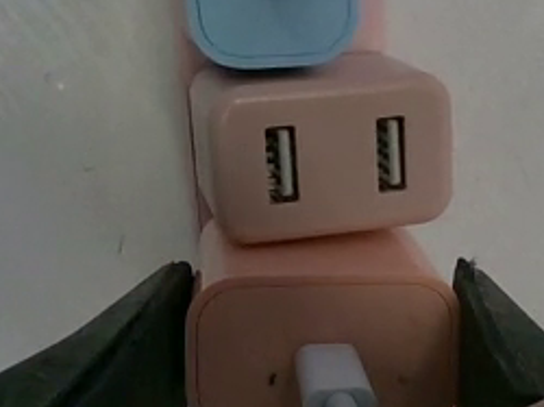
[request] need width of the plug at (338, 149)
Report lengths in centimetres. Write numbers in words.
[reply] three centimetres
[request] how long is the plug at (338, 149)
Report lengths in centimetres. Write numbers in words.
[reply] four centimetres
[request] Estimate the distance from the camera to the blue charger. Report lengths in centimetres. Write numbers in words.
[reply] thirteen centimetres
